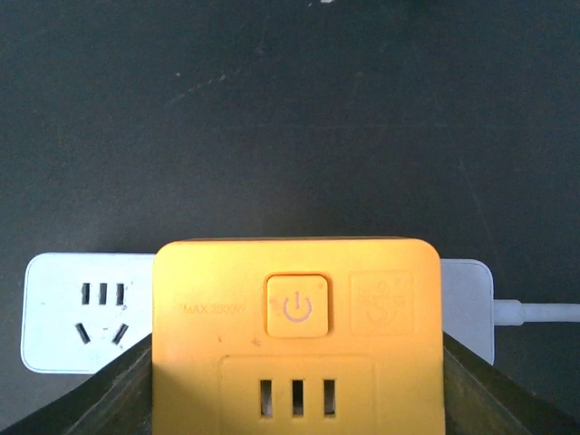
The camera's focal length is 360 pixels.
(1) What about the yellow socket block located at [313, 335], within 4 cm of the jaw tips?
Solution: yes
